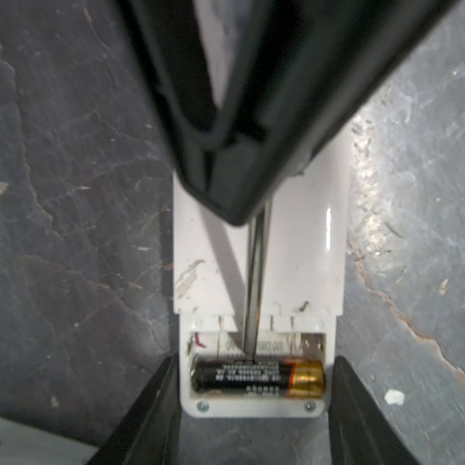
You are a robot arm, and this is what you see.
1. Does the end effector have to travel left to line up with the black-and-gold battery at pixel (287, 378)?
no
